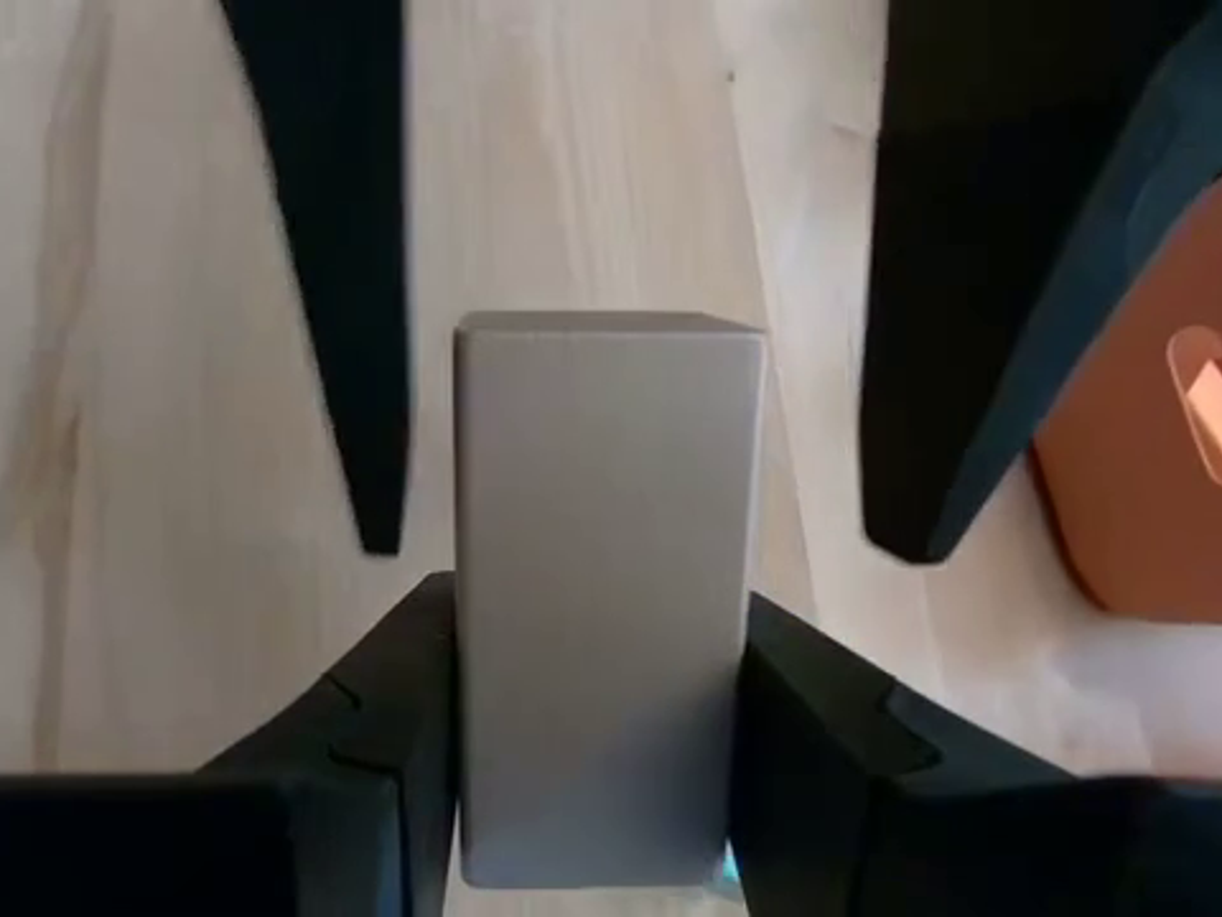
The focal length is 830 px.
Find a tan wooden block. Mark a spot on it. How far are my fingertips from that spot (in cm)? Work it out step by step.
Where the fingertips would meet: at (583, 604), depth ≈ 10.9 cm
Tan wooden block: at (602, 510), depth ≈ 8.0 cm
Ahead = object depth − fingertip depth = 8.0 − 10.9 = -2.9 cm
Right of the fingertips ≈ -0.1 cm
Down from the fingertips ≈ -1.4 cm
Total distance = √(ahead² + right² + down²) = √((-2.9)² + (-0.1)² + (-1.4)²) = 3.2 cm
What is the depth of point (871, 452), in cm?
10.4
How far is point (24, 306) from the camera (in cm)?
16.3
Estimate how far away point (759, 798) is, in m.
0.081
